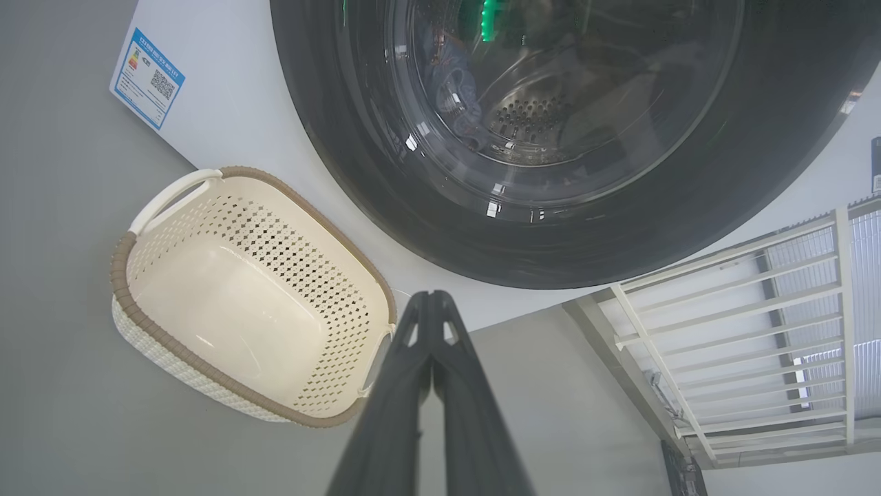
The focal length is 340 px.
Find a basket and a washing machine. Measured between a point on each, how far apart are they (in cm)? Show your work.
Basket: pixel (255, 302), depth ≈ 45.7 cm
Washing machine: pixel (429, 138), depth ≈ 37.0 cm
Gap in the image plane ≈ 31.3 cm
Depth gap = 45.7 - 37.0 = 8.7 cm
Straight-line distance = √(gap in the image plane² + depth gap²) = √(31.3² + 8.7²) = 32.5 cm
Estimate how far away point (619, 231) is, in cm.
33.2
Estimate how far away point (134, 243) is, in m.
0.263
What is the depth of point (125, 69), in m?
0.365
